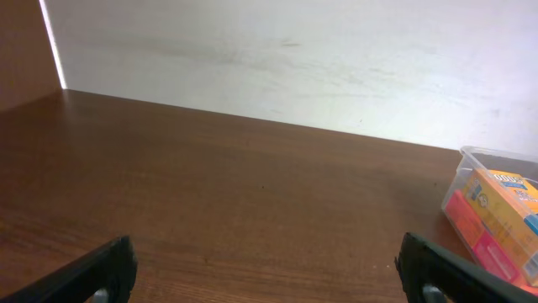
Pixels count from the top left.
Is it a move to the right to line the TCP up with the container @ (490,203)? Yes.
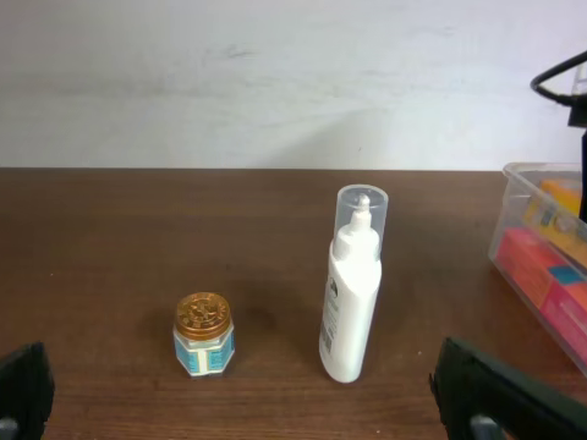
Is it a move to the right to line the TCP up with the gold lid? No.
